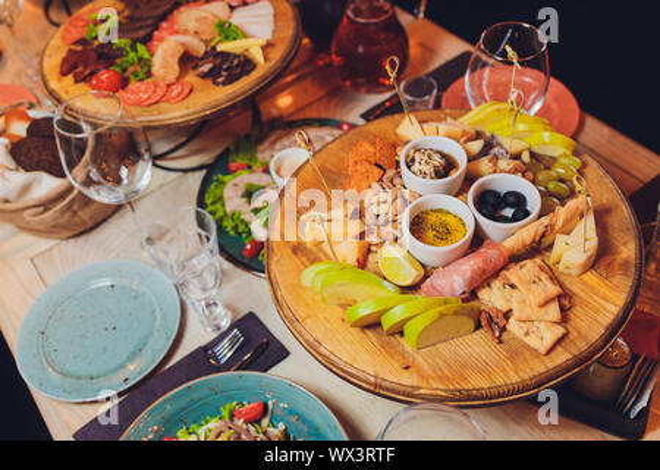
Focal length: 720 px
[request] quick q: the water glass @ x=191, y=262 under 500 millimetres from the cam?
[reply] No
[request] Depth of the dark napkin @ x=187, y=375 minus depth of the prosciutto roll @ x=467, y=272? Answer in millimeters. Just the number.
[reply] 115
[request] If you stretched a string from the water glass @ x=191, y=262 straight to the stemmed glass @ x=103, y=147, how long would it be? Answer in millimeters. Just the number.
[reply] 158
